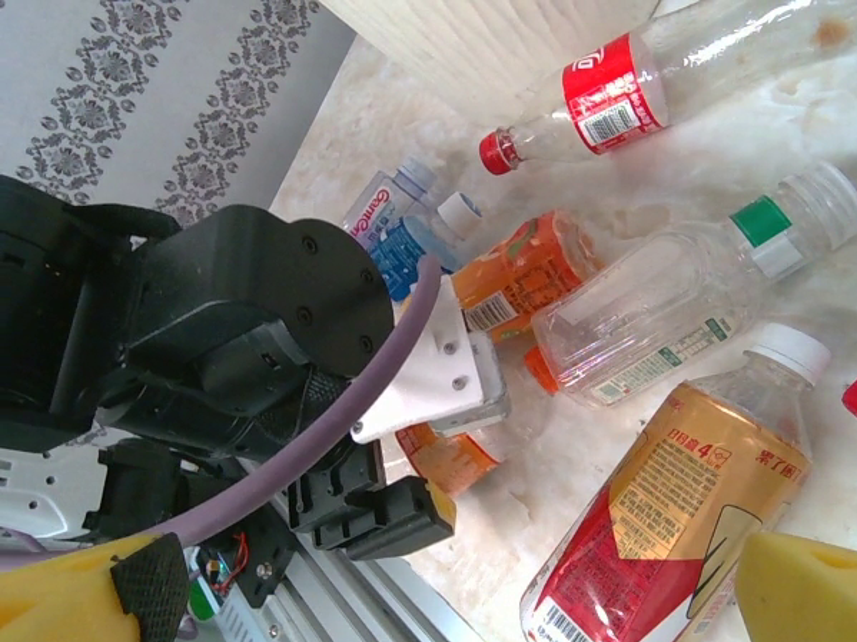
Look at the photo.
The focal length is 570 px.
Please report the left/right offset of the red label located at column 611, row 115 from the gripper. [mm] right 95
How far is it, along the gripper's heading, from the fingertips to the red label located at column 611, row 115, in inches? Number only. 12.0
